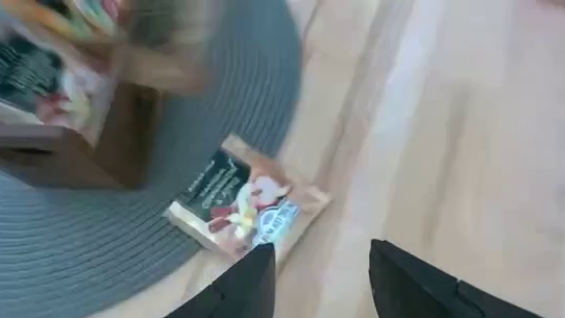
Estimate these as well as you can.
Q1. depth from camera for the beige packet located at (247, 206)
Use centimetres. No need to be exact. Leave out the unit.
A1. 22

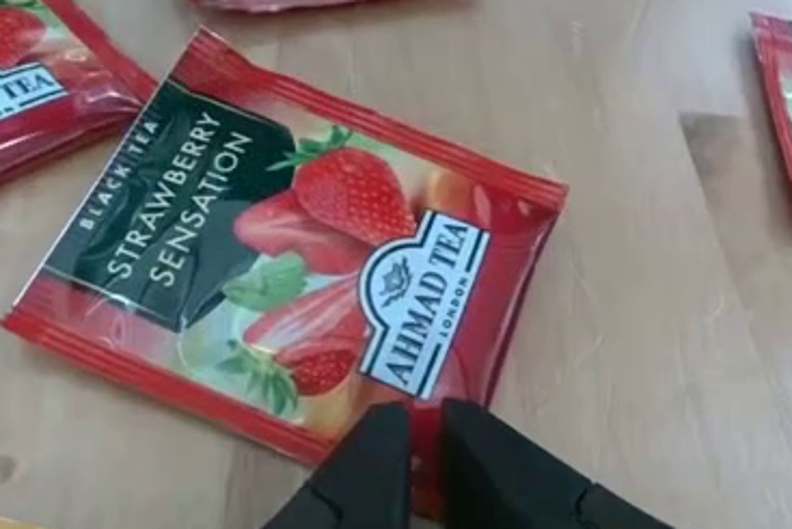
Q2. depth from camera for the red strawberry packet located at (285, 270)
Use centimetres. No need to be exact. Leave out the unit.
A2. 12

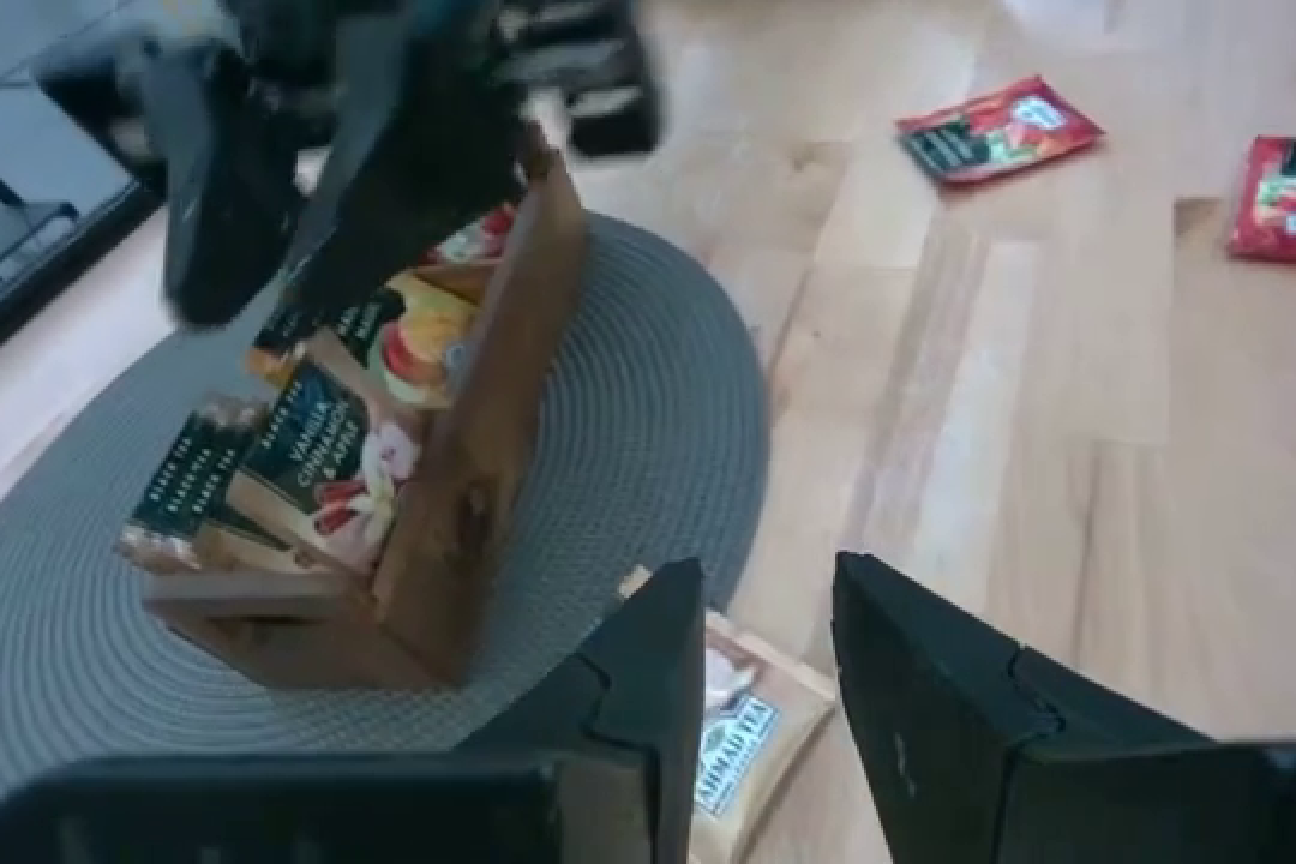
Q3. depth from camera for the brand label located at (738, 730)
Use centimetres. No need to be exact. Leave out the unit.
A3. 23

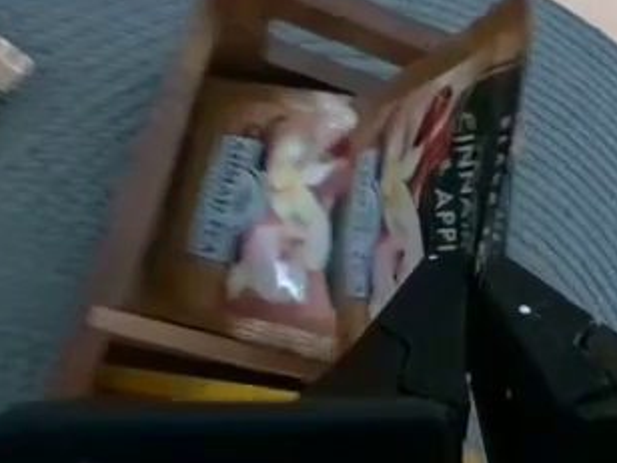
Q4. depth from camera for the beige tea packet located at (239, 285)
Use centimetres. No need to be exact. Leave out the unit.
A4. 15

